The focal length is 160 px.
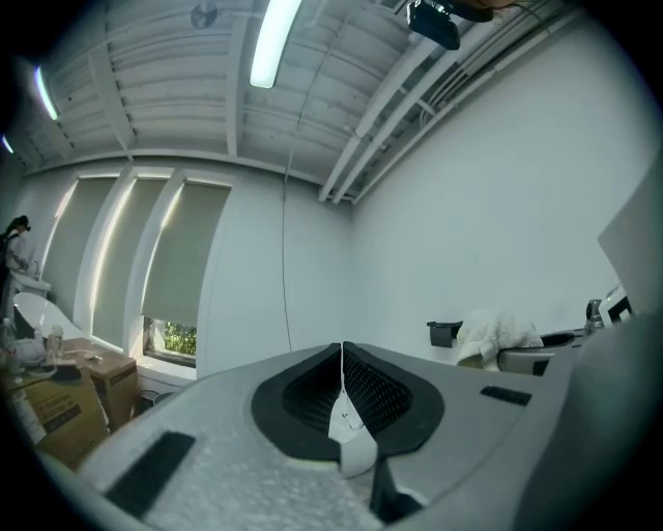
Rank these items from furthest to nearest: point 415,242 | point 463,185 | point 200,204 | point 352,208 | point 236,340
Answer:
point 352,208, point 200,204, point 236,340, point 415,242, point 463,185

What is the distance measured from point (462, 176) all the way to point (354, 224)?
129.6 centimetres

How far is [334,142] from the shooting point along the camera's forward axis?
1.442m

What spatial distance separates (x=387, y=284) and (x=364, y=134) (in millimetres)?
1270

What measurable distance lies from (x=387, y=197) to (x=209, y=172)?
1994mm

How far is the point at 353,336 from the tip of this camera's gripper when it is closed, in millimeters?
1635

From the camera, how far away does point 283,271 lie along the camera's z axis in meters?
1.510

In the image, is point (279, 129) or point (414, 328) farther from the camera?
point (279, 129)

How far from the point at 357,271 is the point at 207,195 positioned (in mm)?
1939

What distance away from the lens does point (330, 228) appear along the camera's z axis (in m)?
1.844

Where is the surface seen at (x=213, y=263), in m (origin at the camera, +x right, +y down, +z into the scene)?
(-1.154, -0.022, 1.252)

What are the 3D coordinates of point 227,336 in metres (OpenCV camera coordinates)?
(-0.969, 0.625, 1.155)

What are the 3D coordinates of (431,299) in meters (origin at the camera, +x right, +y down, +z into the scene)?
(0.591, 0.206, 0.879)

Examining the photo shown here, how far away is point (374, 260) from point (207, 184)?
210.9 cm

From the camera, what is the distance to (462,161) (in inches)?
28.49

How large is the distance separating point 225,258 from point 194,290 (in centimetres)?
44.0

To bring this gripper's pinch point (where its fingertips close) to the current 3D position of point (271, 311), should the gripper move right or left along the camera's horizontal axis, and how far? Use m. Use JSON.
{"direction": "left", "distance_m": 0.614}

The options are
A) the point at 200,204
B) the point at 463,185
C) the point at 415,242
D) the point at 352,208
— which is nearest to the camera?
the point at 463,185

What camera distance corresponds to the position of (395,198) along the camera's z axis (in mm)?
1302

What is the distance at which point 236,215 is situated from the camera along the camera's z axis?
56.67 inches

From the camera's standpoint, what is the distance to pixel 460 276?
73.3cm

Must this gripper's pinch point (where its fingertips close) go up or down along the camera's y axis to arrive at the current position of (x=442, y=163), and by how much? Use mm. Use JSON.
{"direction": "up", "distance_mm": 785}

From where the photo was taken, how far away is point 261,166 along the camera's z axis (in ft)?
4.903

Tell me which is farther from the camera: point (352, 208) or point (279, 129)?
point (352, 208)

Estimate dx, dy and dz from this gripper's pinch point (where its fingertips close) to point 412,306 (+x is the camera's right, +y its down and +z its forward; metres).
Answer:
(0.518, 0.224, 0.890)

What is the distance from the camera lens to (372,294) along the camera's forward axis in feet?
4.652

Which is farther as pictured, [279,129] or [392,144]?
[392,144]
